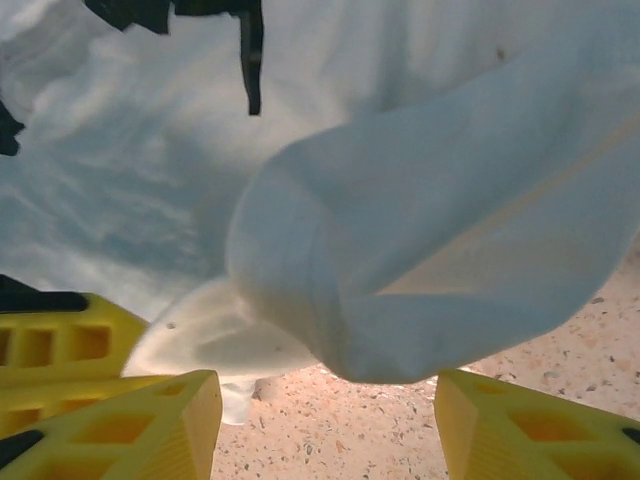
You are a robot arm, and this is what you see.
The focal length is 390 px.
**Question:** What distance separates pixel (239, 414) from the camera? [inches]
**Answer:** 8

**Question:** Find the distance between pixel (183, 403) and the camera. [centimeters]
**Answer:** 7

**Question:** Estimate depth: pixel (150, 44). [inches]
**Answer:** 7

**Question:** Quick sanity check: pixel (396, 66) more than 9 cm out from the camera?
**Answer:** yes

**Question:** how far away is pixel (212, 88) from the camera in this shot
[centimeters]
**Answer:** 17

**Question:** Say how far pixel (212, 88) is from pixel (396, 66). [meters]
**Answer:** 0.08

